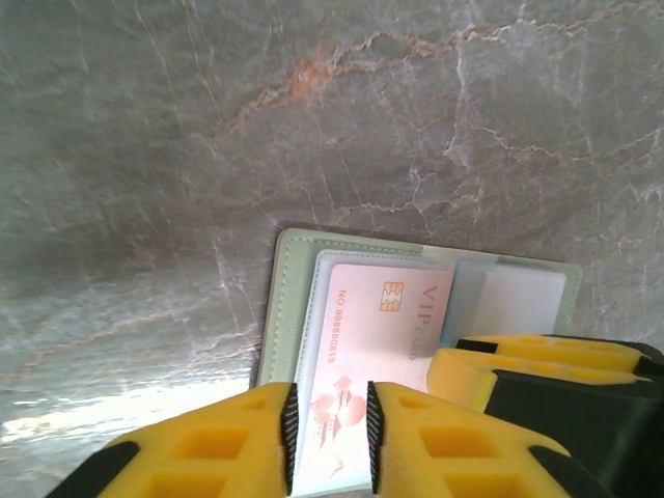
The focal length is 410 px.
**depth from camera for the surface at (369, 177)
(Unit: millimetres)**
Approximately 147 mm

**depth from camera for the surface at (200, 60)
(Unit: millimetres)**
Approximately 116 mm

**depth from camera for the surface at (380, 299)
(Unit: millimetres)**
Approximately 154 mm

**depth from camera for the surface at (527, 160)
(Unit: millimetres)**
Approximately 178 mm

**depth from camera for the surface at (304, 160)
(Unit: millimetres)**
Approximately 135 mm

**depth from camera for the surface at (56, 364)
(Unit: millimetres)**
Approximately 117 mm

